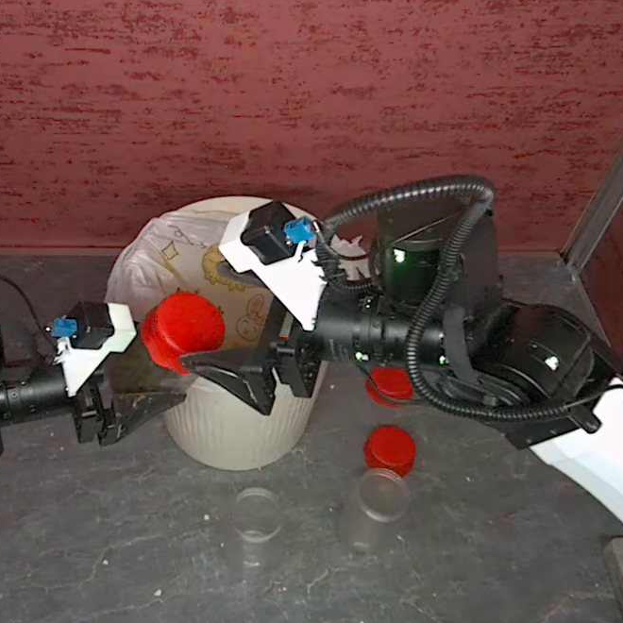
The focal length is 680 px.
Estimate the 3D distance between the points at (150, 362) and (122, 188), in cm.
62.4
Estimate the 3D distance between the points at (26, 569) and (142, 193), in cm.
62.1
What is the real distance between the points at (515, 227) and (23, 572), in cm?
99.4
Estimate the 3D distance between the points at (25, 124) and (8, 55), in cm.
11.3
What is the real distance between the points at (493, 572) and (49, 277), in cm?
83.7
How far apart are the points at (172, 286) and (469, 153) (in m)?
0.56
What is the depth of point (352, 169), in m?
1.12
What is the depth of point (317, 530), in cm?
91.5
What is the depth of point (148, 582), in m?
0.87
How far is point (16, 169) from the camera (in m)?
1.13
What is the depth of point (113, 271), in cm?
86.9
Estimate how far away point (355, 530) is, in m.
0.90
